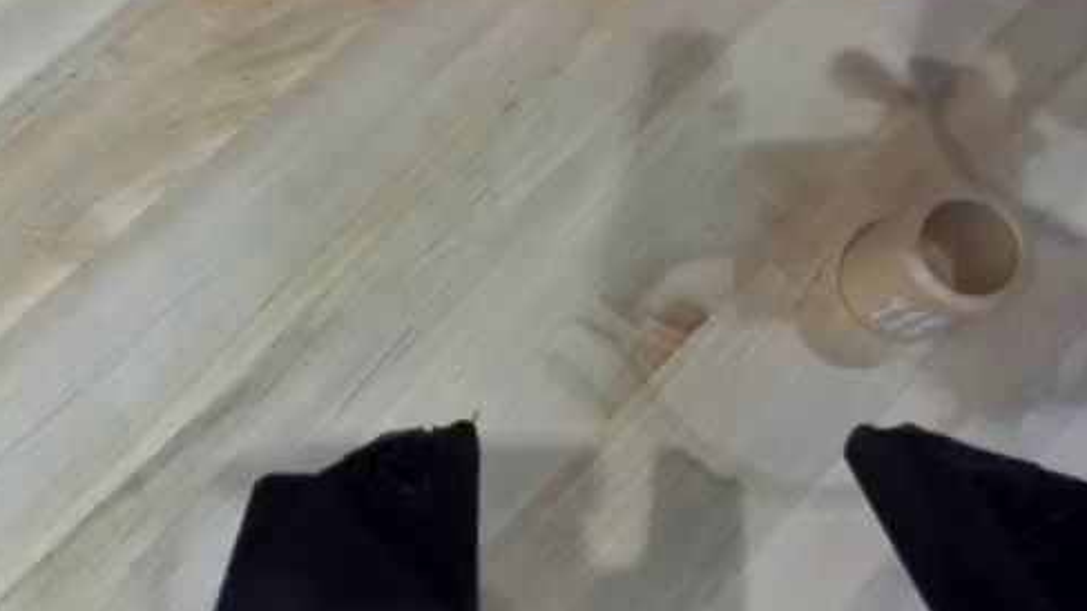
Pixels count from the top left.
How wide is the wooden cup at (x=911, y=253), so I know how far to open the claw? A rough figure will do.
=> ~5 cm
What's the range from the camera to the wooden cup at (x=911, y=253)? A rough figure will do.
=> ~35 cm
